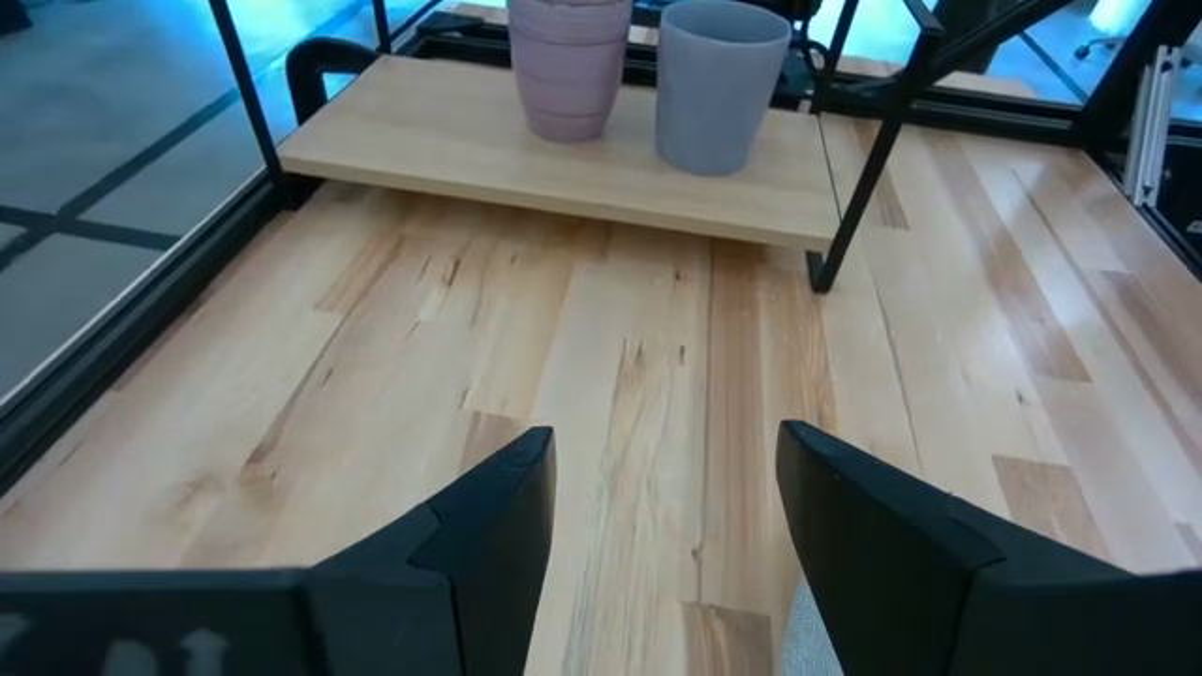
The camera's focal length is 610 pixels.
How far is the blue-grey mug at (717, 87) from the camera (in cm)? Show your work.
Actual size ≈ 7.7 cm
Edges: (657, 83), (771, 92)
Apparent size = √((771 - 657)² + (92 - 83)²) = 114 px
Distance from the camera = focal length · actual size / apparent size = 610 · 7.7 / 114 = 41.2 cm
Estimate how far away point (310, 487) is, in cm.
29.7
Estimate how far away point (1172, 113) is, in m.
0.599
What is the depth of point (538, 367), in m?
0.366
